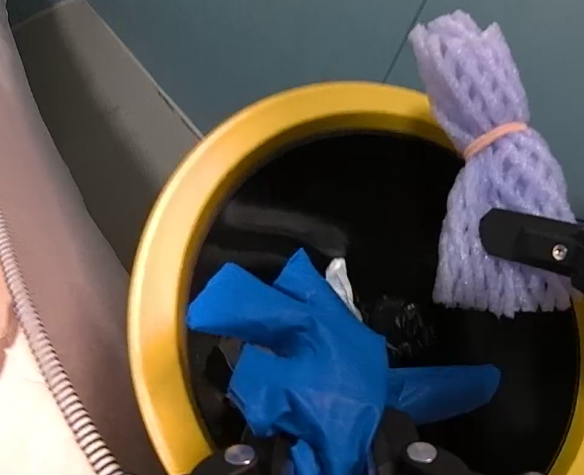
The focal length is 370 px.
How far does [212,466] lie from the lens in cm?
6.7

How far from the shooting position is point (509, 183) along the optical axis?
130mm

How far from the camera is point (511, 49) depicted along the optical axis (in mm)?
246

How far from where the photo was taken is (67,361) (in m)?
0.150

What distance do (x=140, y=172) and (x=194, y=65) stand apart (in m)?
0.268

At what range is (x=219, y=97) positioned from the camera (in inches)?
27.59

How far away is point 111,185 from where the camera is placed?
2.541 feet

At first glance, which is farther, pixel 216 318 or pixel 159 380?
pixel 159 380

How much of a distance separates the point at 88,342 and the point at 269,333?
5.14 inches

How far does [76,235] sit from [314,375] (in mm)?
237

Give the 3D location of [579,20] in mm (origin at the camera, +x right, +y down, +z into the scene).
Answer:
(205, -177, 181)

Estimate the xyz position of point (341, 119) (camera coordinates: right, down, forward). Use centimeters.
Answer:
(2.7, -7.0, 20.8)

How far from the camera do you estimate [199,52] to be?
665 millimetres

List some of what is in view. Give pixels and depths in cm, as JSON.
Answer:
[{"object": "crumpled blue disposable glove", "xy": [311, 365], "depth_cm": 8.7}]

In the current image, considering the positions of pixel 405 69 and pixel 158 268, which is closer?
pixel 158 268

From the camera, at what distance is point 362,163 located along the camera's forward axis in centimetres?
24.3

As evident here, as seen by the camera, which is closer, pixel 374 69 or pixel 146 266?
pixel 146 266

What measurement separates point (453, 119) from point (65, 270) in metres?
0.227
